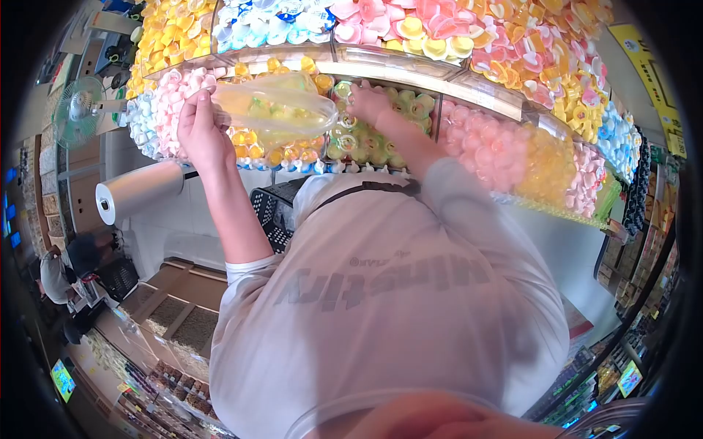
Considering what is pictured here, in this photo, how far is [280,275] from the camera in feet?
0.916

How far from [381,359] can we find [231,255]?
299mm

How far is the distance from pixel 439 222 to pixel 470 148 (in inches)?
12.33

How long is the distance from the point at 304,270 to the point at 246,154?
0.437 metres

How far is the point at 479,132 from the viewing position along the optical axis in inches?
19.28

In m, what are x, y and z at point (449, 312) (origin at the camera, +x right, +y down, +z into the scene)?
(0.094, 0.084, 0.185)

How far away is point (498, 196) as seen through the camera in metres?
0.536

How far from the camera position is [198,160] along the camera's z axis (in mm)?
244

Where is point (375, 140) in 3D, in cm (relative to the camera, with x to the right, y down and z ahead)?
(6.9, -22.3, 57.7)

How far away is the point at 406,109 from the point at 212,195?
1.697ft

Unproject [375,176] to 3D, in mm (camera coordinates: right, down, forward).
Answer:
(52, -95, 450)

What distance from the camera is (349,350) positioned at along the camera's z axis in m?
0.178

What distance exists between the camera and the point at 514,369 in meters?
0.137

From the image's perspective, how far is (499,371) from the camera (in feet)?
0.455

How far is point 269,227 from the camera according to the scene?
135.3cm

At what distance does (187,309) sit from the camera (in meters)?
1.131

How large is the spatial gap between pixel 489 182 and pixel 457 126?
186 mm
